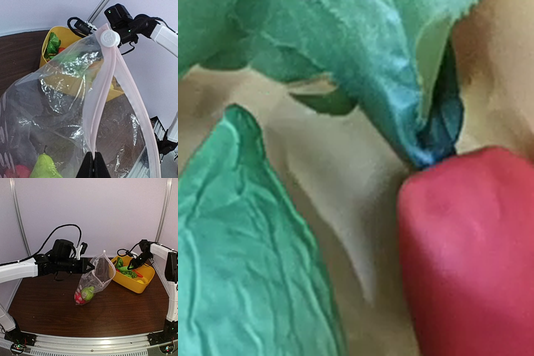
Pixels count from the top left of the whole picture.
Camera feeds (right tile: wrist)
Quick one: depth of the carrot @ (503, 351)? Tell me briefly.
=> 0.112 metres.
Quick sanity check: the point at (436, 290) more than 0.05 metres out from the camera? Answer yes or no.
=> yes
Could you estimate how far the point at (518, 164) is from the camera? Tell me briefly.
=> Somewhere near 0.123 metres.
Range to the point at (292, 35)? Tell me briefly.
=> About 0.137 metres from the camera.
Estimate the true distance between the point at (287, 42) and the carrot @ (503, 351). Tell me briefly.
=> approx 0.089 metres
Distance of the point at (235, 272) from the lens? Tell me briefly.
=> Estimated at 0.087 metres.
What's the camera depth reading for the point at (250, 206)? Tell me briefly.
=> Around 0.099 metres.
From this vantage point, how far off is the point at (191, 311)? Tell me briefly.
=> Close to 0.083 metres.
